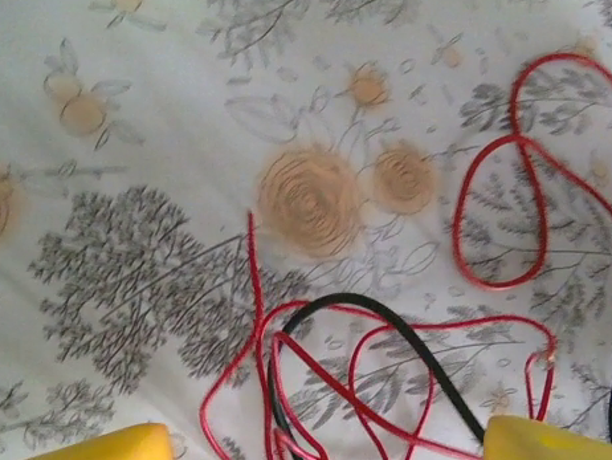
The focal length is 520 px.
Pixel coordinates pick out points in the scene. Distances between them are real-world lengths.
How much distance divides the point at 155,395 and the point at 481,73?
0.618 ft

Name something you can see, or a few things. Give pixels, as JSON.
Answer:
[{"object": "red cable", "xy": [353, 397]}]

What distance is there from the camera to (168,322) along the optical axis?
0.510 feet

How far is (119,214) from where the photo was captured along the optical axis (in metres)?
0.156

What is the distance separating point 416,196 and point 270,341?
82 millimetres

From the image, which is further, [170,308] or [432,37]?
[432,37]

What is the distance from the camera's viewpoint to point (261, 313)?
0.168m

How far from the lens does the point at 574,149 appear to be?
24.9 centimetres

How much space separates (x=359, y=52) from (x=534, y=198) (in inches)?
4.03

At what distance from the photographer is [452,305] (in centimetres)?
20.1

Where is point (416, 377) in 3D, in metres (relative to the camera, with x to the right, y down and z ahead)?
(0.041, 0.055, 0.188)

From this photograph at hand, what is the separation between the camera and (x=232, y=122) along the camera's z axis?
0.177 meters

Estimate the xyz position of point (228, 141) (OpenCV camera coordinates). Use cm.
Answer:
(-2.6, -2.9, 17.5)

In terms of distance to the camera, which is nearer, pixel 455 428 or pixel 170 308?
pixel 170 308

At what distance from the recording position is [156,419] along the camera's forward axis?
0.488 ft

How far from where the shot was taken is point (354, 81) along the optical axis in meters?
0.201

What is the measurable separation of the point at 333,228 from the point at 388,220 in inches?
0.96

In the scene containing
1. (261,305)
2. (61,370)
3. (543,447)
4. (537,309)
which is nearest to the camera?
(543,447)
